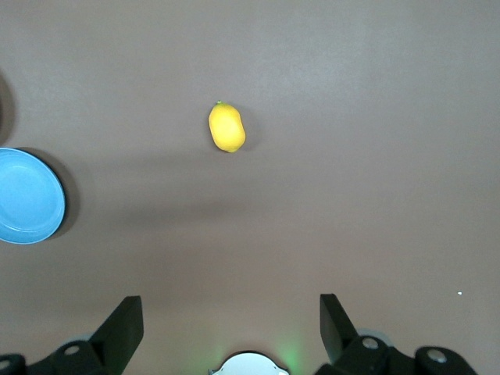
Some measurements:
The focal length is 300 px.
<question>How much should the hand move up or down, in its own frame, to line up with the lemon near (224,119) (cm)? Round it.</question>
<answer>up by 14</answer>
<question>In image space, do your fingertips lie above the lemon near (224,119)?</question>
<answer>no</answer>
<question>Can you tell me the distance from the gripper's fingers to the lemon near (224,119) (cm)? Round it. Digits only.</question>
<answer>40</answer>
